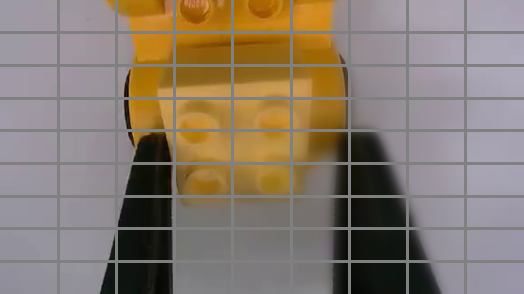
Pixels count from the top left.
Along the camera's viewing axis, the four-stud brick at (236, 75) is 7.6 cm out.
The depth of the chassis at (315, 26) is 9.1 cm.
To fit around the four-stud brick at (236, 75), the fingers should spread 3.2 cm.
